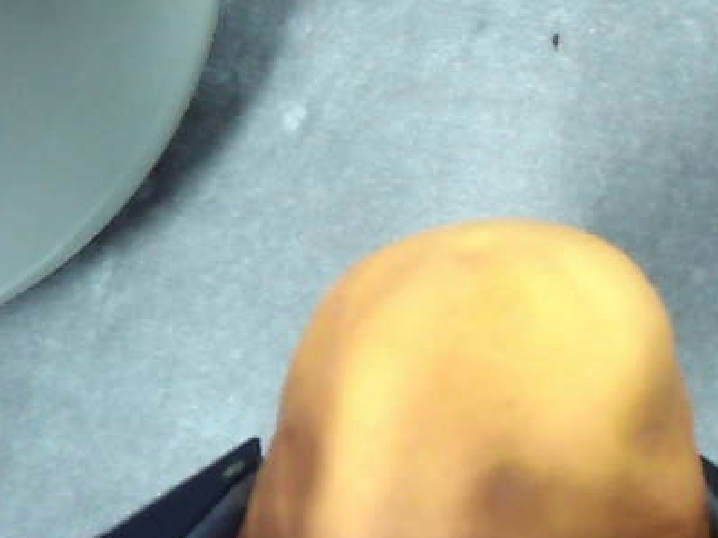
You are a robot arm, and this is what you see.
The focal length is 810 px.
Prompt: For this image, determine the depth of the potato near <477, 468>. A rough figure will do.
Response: approx. 8 cm

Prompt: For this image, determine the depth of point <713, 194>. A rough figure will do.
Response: approx. 23 cm

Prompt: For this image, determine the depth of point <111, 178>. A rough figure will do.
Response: approx. 24 cm

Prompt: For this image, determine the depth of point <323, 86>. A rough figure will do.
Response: approx. 27 cm

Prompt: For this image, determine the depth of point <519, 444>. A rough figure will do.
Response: approx. 8 cm

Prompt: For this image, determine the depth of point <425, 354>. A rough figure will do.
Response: approx. 9 cm

